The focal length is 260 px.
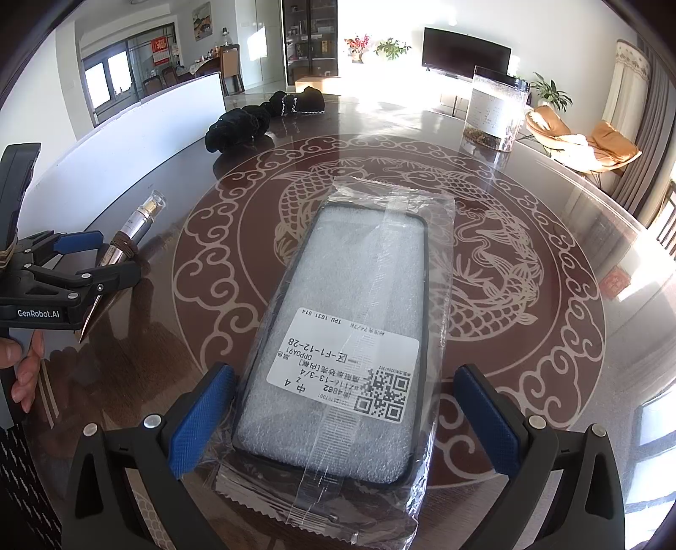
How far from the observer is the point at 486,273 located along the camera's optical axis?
152mm

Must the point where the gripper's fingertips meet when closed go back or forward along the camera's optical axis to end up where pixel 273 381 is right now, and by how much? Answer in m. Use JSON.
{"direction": "back", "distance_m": 0.027}

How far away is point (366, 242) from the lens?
150 mm

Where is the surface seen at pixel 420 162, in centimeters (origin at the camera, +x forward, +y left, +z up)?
(24.1, -8.1, 13.4)

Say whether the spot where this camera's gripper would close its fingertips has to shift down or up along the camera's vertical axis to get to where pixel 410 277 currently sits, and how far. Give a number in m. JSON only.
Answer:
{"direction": "up", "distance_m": 0.043}

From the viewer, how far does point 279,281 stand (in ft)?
0.487

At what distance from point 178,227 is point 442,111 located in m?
2.809

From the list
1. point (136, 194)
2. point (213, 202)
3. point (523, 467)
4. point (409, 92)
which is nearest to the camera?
point (523, 467)

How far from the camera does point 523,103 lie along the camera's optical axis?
22.5 cm

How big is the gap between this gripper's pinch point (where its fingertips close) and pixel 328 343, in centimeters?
2.2

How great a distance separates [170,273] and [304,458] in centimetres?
15.0

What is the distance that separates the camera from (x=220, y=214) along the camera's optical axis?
0.190 meters

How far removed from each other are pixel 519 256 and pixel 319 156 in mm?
212

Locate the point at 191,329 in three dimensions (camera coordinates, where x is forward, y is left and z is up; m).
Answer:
(0.129, 0.086, -0.023)

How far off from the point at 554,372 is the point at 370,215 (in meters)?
0.155

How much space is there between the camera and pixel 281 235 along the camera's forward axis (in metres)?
0.172

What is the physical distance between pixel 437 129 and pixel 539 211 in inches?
8.14

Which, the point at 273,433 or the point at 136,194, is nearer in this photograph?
the point at 273,433

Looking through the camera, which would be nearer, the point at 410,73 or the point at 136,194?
the point at 136,194

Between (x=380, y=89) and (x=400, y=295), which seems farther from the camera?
(x=380, y=89)

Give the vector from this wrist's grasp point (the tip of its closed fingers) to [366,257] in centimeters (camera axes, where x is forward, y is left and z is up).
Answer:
(1.4, -1.2, 5.4)

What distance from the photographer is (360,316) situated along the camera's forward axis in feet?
0.397

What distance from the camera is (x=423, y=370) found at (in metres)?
0.107

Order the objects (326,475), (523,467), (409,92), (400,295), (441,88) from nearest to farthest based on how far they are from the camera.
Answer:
(523,467) < (326,475) < (400,295) < (441,88) < (409,92)

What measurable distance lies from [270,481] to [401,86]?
3068 mm

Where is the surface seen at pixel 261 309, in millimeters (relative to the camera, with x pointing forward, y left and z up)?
(138, 45, -10)

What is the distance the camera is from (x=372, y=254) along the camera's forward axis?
145 mm
